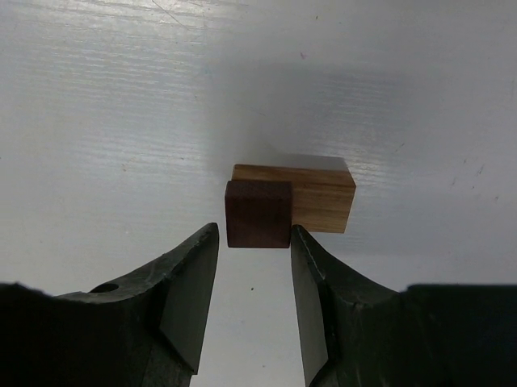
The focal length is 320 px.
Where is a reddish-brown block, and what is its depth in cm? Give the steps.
Position in the image: (257, 205)
Endpoints: (226, 214), (292, 214)
Apparent size = 292 - 226 = 66 px
Physical size ≈ 2.7 cm
Distance from the camera = focal length × physical size / apparent size = 320 × 2.7 / 66 = 13.1 cm
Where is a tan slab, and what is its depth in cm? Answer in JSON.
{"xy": [321, 193], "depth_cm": 15.2}
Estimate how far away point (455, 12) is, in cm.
12.3
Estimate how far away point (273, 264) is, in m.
0.198
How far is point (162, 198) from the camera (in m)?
0.171
